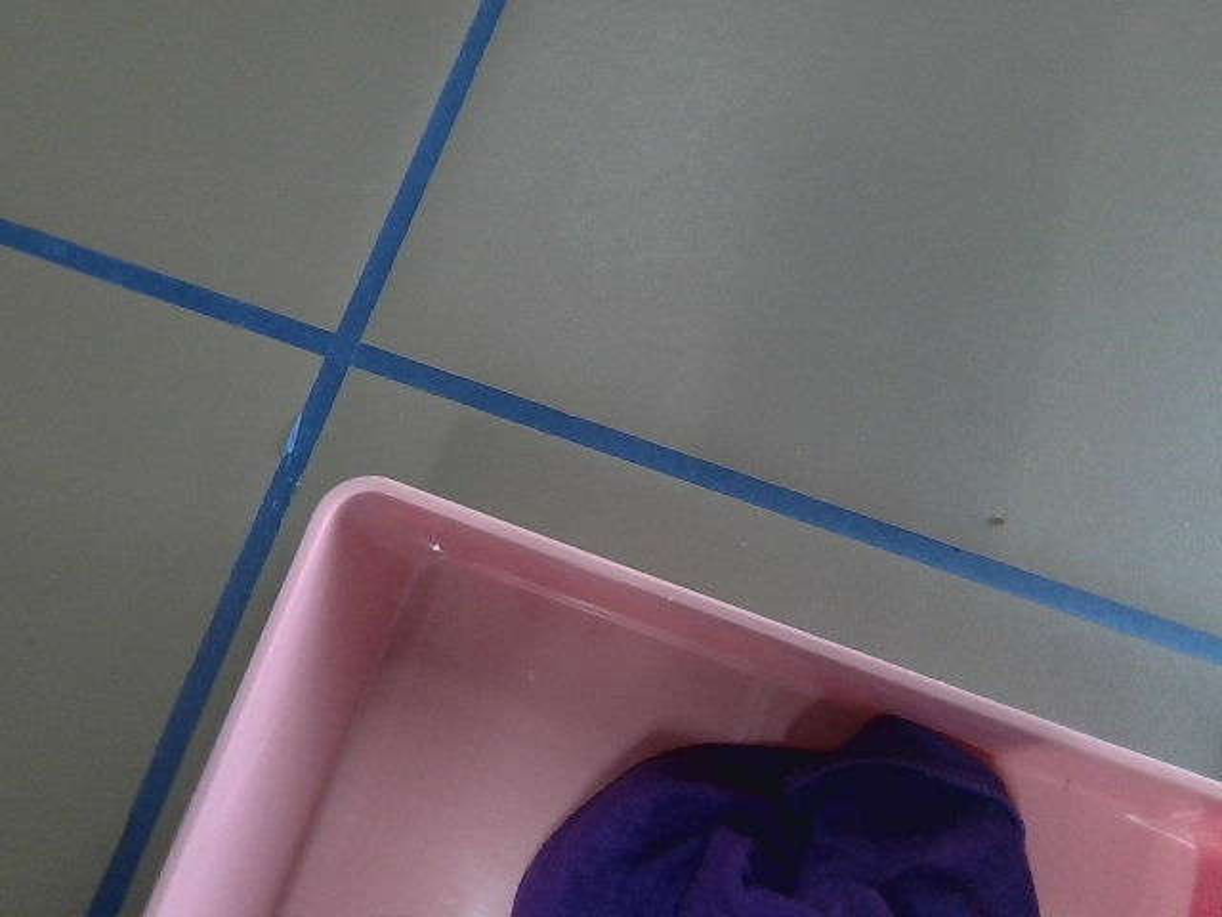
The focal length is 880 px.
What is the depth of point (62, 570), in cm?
32.3
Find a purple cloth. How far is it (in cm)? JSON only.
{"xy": [802, 831], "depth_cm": 29.7}
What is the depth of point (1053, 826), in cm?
31.9
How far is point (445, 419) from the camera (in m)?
0.341
